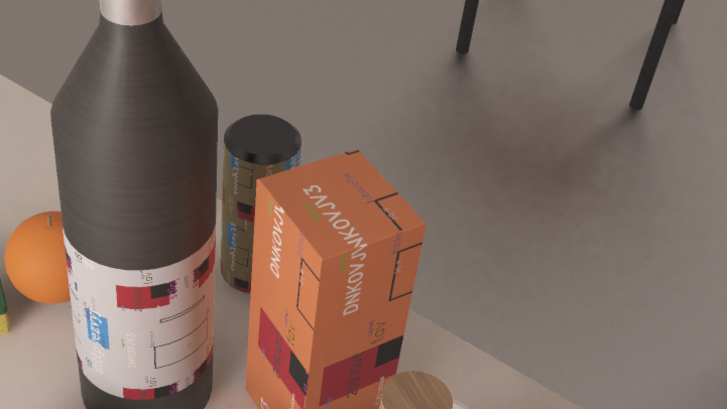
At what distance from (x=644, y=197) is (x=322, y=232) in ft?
4.892

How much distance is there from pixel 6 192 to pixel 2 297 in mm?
143

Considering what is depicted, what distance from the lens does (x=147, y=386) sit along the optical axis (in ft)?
2.136

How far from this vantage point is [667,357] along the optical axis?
1.670 metres

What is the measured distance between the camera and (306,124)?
2015mm

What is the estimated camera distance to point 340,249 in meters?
0.561

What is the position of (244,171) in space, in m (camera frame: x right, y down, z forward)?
(-0.080, -0.022, 0.709)

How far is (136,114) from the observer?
0.526 metres

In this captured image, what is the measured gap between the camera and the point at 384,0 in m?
2.385

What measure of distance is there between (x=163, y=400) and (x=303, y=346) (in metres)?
0.114

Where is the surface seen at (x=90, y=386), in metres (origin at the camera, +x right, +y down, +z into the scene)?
(-0.173, 0.116, 0.669)

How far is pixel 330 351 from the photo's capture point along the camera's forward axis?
0.612 meters

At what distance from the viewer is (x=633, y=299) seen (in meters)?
1.757

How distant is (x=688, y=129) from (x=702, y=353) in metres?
0.605

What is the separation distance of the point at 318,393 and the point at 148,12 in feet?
0.828

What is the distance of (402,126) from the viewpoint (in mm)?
2043

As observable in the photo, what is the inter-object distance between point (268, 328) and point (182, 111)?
0.559 ft

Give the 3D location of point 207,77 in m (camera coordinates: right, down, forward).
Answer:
(-0.310, -0.253, 2.095)
